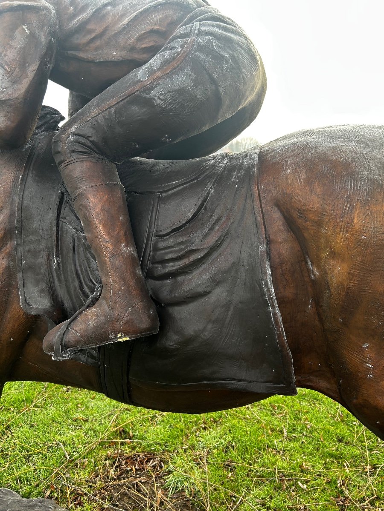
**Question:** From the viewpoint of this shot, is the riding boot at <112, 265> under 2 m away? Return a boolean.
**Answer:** true

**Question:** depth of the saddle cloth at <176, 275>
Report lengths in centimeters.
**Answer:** around 170.1 cm

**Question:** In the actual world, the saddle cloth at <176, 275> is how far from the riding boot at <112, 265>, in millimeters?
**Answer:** around 168 mm

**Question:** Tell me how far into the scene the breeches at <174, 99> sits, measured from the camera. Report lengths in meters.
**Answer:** around 1.638 m

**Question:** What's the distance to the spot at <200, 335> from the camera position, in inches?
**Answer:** around 66.0 in

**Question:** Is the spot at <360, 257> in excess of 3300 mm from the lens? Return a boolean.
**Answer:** false

